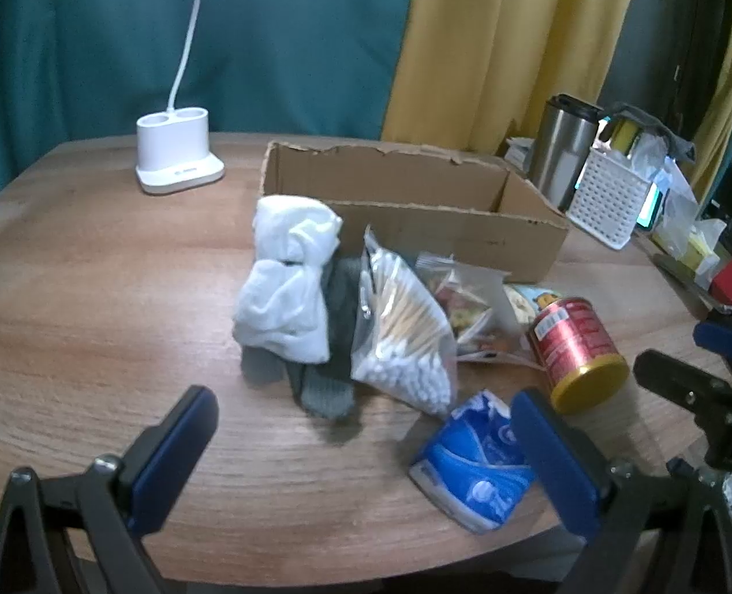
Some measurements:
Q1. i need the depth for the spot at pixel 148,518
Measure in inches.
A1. Roughly 2.3 in

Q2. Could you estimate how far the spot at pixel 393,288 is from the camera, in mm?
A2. Roughly 190 mm

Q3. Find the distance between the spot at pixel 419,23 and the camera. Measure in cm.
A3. Roughly 41.5 cm

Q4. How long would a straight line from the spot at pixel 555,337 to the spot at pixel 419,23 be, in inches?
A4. Roughly 19.3 in

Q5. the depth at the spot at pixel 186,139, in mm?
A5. Roughly 344 mm

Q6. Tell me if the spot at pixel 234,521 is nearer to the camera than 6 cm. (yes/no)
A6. No

